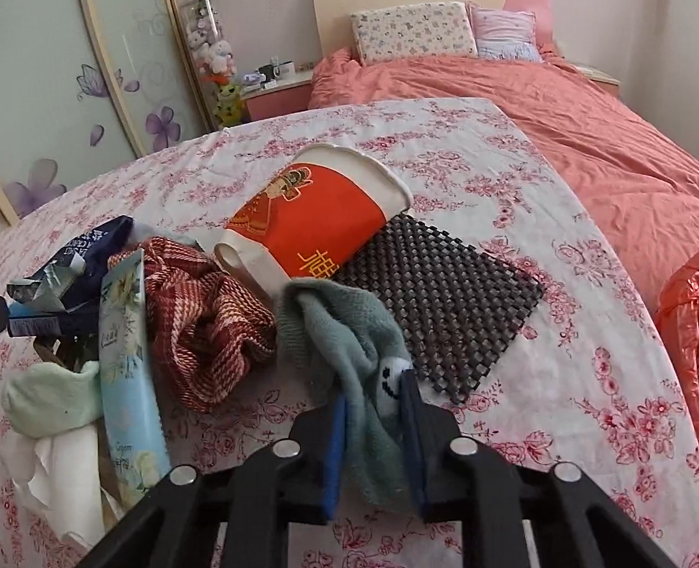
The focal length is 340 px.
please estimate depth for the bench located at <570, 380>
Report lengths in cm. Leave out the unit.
11.4
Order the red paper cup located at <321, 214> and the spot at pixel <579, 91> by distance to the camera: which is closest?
red paper cup located at <321, 214>
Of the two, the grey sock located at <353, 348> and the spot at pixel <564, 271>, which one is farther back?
spot at pixel <564, 271>
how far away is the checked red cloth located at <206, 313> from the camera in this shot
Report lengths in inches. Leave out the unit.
4.6
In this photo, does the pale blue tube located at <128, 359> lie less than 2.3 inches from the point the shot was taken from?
No
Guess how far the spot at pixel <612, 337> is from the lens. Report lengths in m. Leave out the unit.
0.121
